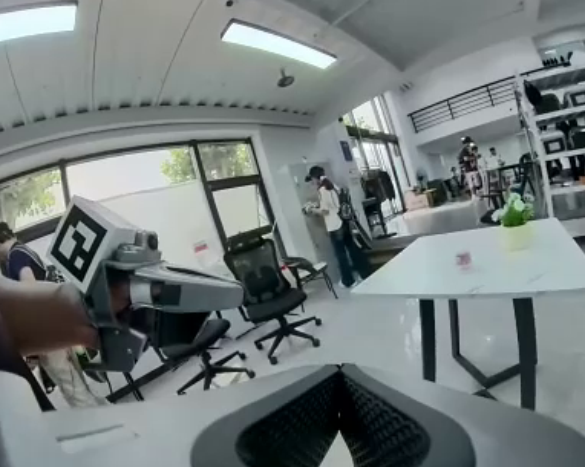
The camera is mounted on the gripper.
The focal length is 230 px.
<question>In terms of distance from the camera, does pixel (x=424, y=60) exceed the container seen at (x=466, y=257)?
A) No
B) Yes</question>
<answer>B</answer>
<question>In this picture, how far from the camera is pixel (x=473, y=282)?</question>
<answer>0.5 meters</answer>
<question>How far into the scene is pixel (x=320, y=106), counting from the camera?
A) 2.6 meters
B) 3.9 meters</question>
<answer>B</answer>
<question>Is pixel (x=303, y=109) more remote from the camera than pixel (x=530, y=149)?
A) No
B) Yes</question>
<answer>B</answer>
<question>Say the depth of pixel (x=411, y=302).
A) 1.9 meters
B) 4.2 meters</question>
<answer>A</answer>
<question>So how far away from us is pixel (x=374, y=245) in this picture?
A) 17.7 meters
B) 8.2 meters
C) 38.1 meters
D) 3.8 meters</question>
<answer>D</answer>
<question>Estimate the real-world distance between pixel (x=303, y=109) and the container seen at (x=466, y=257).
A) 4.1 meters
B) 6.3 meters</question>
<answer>A</answer>
